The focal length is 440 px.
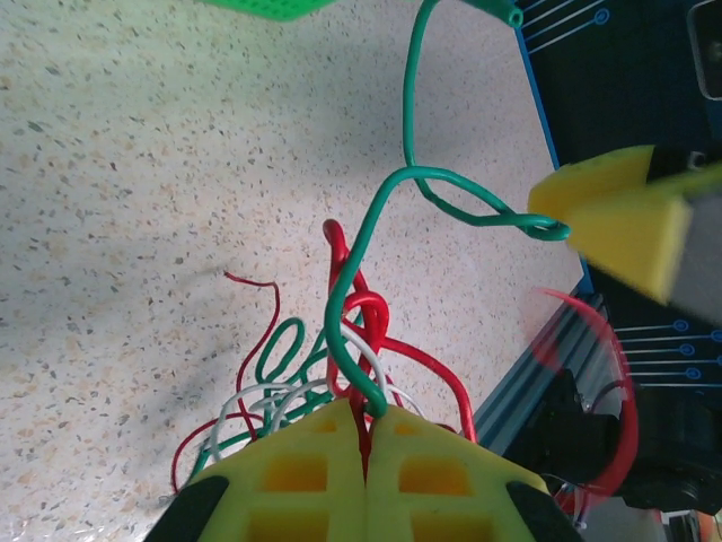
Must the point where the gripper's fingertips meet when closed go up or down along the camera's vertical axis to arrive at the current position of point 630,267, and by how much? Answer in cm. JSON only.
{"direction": "up", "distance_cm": 3.5}

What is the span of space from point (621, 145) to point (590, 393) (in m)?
0.331

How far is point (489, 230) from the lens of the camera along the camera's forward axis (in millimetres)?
427

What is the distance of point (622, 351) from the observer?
2.169ft

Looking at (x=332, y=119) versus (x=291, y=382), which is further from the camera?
(x=332, y=119)

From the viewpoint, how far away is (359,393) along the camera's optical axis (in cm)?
8.8

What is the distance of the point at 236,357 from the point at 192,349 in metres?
0.023

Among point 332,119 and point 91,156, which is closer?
point 91,156

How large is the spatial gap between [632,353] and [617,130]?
0.327 metres

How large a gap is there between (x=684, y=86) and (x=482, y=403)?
47.2 centimetres

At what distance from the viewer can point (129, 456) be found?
17.3 centimetres

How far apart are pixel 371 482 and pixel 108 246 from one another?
16.3 cm

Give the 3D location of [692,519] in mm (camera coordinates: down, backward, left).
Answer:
(296, -518, -394)

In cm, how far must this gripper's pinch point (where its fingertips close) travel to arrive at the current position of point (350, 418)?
1.2

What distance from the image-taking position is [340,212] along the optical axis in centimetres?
28.2

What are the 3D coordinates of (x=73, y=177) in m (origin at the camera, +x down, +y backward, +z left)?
(-0.037, -0.175, 0.116)

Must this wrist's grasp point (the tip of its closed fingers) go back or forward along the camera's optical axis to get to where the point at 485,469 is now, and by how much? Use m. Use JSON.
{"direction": "back", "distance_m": 0.027}

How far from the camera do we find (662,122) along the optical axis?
55.0cm

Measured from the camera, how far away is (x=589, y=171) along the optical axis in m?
0.210

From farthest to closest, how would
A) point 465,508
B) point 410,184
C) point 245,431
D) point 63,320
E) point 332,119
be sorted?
point 410,184 → point 332,119 → point 245,431 → point 63,320 → point 465,508

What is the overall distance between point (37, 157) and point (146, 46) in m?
0.077

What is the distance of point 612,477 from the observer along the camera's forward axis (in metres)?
0.358

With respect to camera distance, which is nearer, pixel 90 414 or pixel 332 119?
pixel 90 414

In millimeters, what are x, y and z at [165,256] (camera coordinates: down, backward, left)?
(-6, -197, 88)

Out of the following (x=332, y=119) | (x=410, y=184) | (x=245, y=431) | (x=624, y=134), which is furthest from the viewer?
(x=624, y=134)

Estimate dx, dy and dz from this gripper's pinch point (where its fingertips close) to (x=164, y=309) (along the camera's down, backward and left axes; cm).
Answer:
(-1.7, -9.9, 8.8)

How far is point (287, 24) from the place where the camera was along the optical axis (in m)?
0.275
